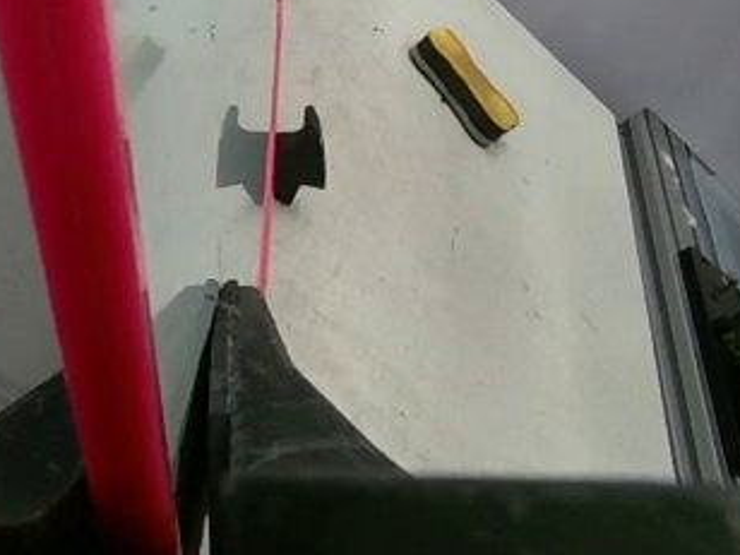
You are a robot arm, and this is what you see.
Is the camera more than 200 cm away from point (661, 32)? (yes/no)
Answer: No.
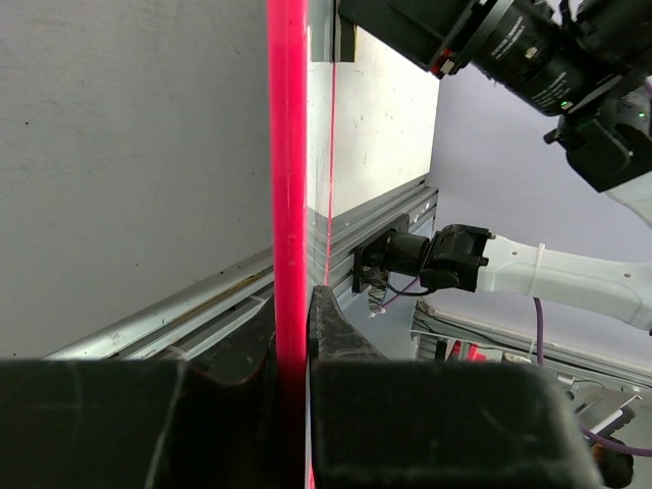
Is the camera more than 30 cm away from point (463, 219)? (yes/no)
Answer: Yes.
